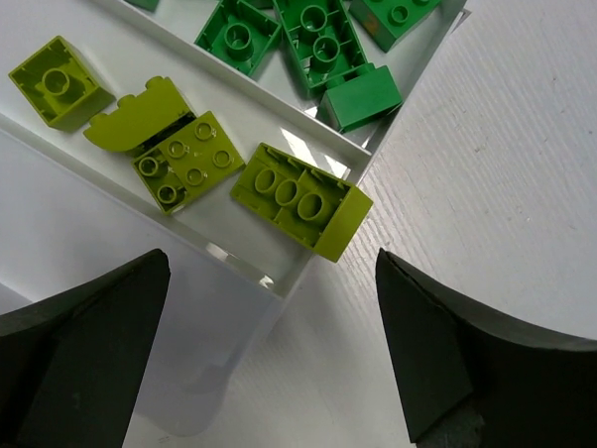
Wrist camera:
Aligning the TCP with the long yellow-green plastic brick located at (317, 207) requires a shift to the right.
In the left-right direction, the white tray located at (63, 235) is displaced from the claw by 0.116 metres to the left.
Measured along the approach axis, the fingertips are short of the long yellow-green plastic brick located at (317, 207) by 0.028 metres.
